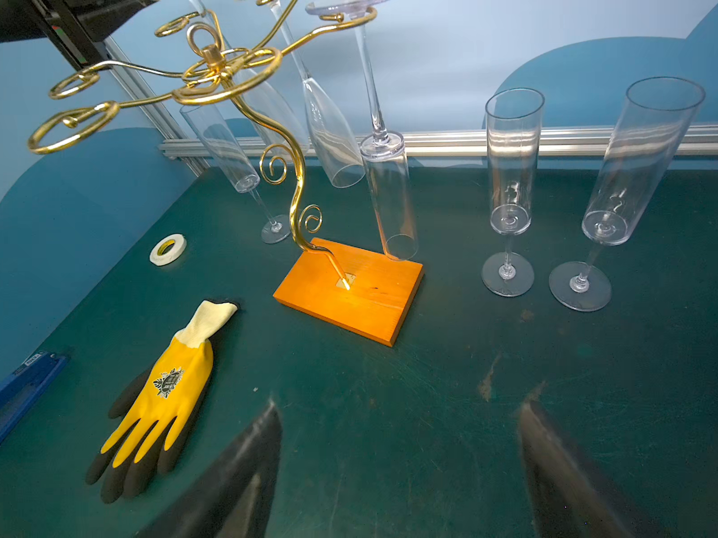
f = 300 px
range to the stem seen at (380,133) from gripper tips - 0.251 m
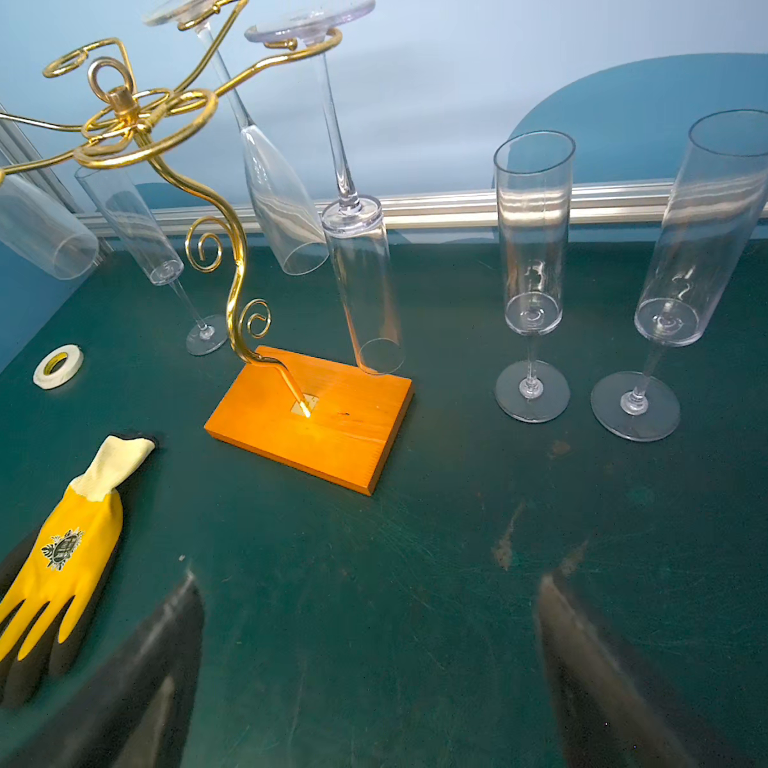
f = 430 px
range to the stem seen at (346,187) from gripper tips - 0.260 m
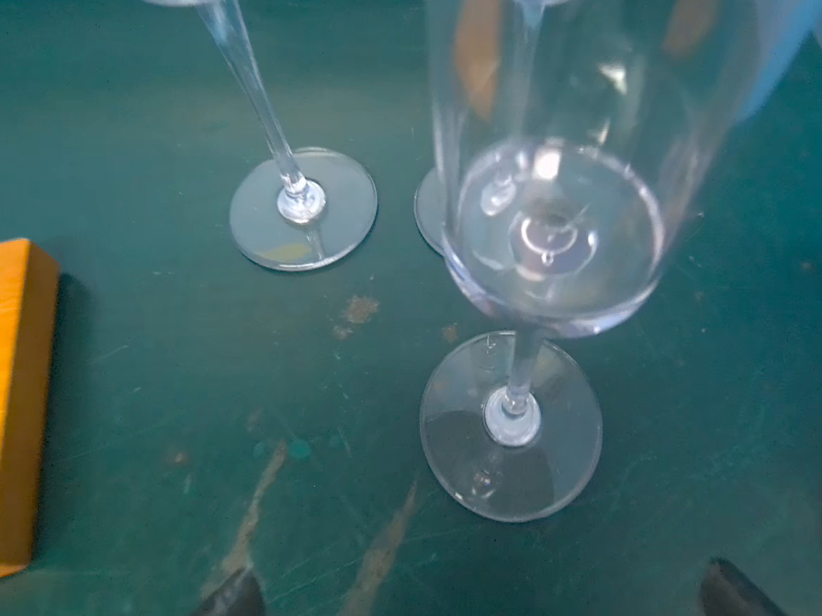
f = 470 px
range to the stem seen at (221,14) from gripper tips - 0.168 m
